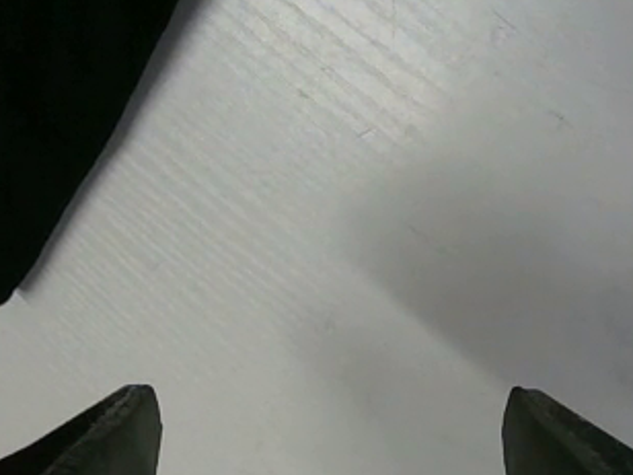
<question>Give me the range from the camera to point column 83, row 278. (in inches) Round it. Write numbers in words.</question>
<answer>Nine inches</answer>
<question>For this image, determine the depth of point column 449, row 381. (in inches) Round it. Write numbers in words.</question>
<answer>Eight inches</answer>
<question>For this image, is point column 278, row 297 less than 12 inches away from the camera? (Y/N)</question>
<answer>Y</answer>
<question>Let me know the depth of point column 157, row 239. (in inches) Round it. Write numbers in words.</question>
<answer>Eight inches</answer>
<question>Depth reading at point column 424, row 9 in inches? Round it. Write numbers in words.</question>
<answer>Six inches</answer>
